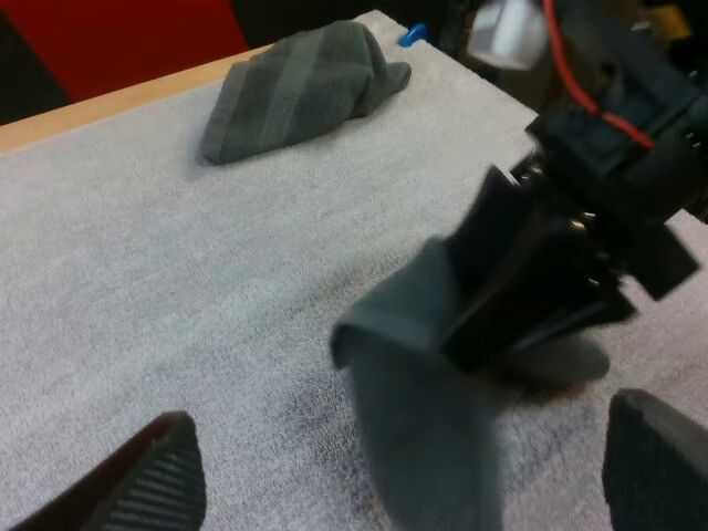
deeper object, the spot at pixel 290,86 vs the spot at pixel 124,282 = the spot at pixel 290,86
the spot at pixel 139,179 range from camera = 0.575 metres
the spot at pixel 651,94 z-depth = 0.270 metres
